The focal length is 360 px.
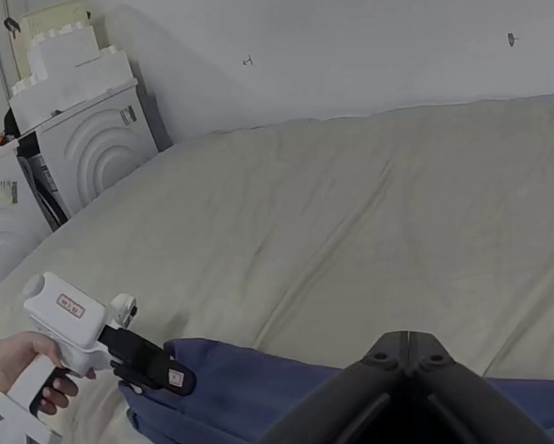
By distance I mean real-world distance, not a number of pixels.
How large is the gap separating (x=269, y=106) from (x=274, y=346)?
3.791 feet

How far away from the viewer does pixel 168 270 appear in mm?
681

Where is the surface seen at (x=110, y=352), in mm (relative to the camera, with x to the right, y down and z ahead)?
(-208, 154, 408)

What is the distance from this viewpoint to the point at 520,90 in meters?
0.903

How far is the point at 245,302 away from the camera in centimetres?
52.6

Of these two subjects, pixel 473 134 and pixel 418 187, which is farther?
pixel 473 134

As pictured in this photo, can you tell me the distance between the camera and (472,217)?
1.577 ft

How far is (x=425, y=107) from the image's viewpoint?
99.8 cm

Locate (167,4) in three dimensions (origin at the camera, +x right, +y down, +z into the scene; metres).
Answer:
(-0.556, -0.904, 1.418)

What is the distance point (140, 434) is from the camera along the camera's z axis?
1.298ft

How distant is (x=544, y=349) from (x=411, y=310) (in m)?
0.160

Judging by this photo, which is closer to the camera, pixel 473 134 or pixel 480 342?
pixel 480 342

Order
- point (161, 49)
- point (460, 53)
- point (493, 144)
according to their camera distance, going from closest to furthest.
point (493, 144), point (460, 53), point (161, 49)

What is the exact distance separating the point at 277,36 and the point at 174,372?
3.887 ft

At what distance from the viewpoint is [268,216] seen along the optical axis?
720 mm

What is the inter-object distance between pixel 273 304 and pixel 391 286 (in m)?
0.162

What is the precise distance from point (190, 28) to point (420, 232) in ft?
4.486

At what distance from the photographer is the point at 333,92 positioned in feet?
4.098

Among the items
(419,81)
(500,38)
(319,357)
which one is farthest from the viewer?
(419,81)

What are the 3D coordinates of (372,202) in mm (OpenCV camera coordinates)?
(165, -33, 624)

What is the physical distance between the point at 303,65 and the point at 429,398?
4.341ft

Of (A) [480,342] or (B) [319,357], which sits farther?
(B) [319,357]

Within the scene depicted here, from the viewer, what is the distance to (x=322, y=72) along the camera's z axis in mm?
1229
